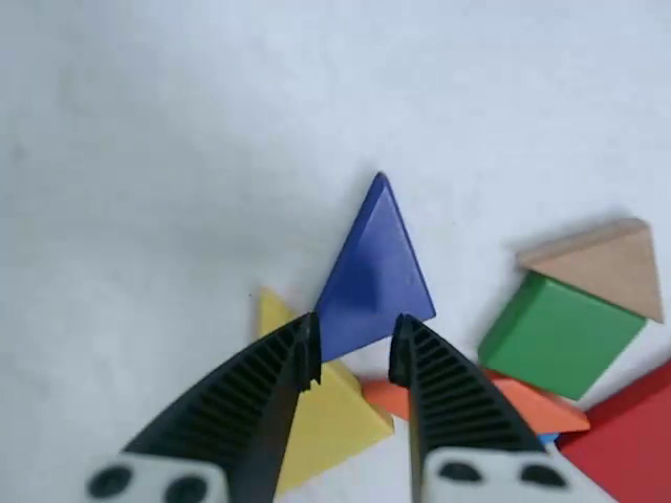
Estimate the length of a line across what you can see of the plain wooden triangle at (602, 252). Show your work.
True size ~ 2.2 cm
Endpoints: (587, 292), (615, 219)
Apparent size = sqrt((615 - 587)**2 + (292 - 219)**2) = 78 px
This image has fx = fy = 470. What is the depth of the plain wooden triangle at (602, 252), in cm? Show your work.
Distance from the camera = focal length * true size / apparent size = 470 * 2.2 / 78 = 13.3 cm
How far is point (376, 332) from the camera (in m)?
0.15
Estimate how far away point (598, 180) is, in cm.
13.2
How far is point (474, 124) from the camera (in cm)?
12.6
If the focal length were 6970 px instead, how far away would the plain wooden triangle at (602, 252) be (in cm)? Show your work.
Distance from the camera = focal length * true size / apparent size = 6970 * 2.2 / 78 = 196.6 cm
